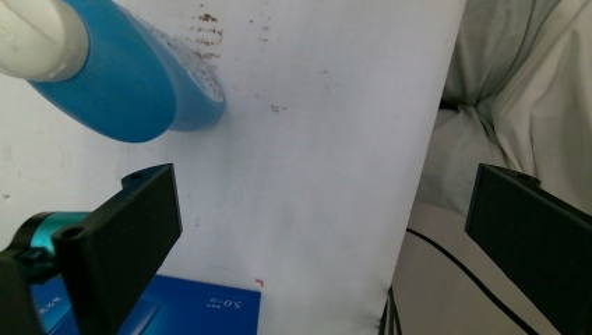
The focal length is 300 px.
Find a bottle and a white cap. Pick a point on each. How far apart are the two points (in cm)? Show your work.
Bottle: at (116, 73), depth ~ 12.8 cm
White cap: at (43, 36), depth ~ 10.1 cm
Gap across the image ~ 1.0 cm
Depth gap = 12.8 - 10.1 = 2.7 cm
Straight-line distance = sqrt(gap across the image**2 + depth gap**2) = sqrt(1.0**2 + 2.7**2) = 2.9 cm
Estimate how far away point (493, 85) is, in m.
0.44
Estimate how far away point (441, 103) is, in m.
0.50
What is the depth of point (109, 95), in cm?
13.0
